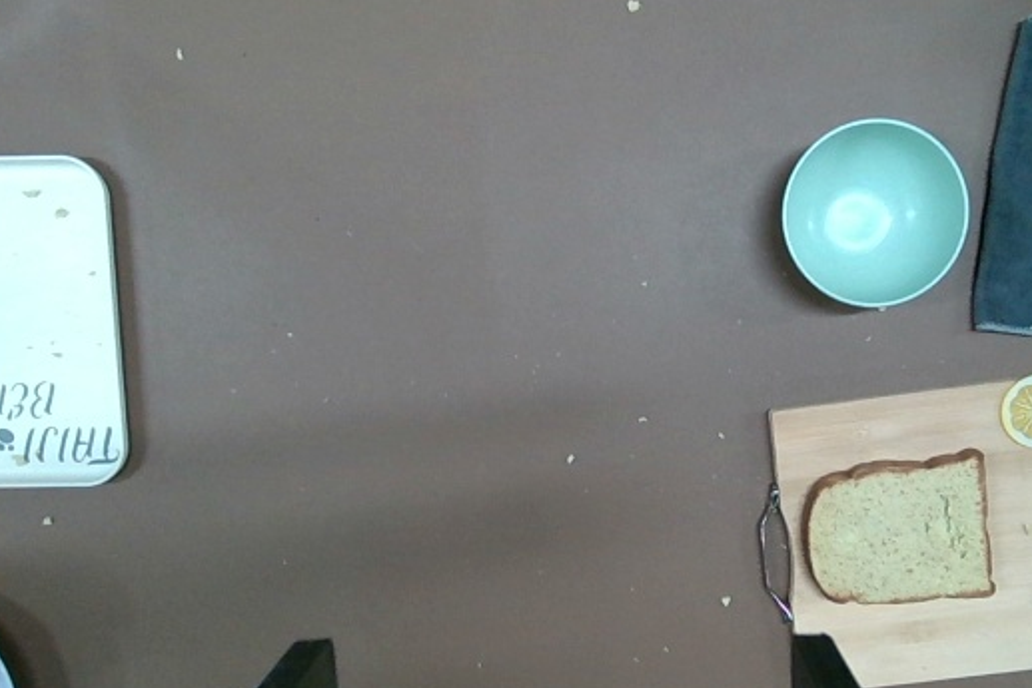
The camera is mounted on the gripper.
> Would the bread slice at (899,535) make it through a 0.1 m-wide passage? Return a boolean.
False
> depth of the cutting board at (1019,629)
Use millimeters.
Approx. 618 mm
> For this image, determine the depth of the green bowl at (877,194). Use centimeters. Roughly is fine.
Approx. 59 cm
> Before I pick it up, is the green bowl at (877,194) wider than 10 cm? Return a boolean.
True
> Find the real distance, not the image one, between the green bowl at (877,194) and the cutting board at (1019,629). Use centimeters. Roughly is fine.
Approx. 37 cm
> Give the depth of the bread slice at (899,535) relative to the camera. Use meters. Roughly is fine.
Approx. 0.61 m
